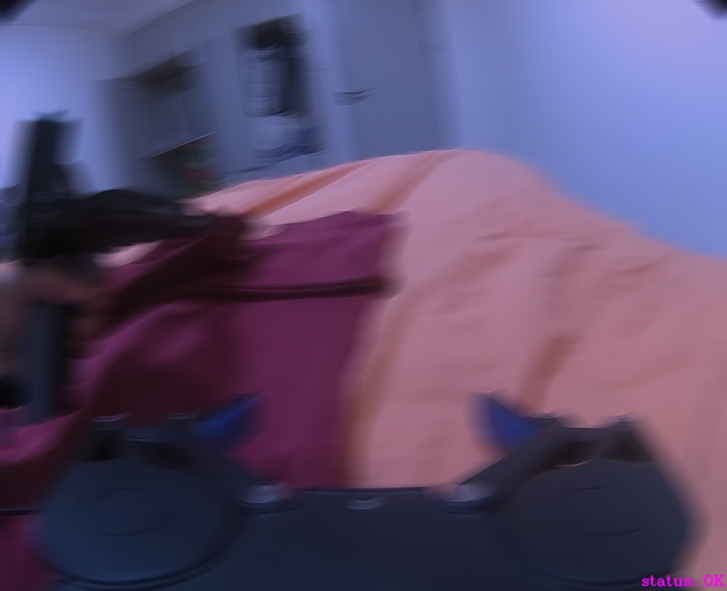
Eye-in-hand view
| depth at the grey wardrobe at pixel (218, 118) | 2.43 m. |
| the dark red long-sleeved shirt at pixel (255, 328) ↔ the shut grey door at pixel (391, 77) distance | 2.89 m. |
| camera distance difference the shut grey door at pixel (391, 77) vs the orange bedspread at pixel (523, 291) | 2.14 m. |
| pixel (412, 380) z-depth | 0.20 m. |
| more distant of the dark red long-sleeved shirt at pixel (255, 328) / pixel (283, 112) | Pixel (283, 112). |
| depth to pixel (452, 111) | 2.56 m. |
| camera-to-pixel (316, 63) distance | 2.29 m. |
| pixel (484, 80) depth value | 2.38 m. |
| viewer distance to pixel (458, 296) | 0.27 m. |
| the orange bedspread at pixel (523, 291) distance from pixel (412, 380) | 0.13 m. |
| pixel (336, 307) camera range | 0.27 m. |
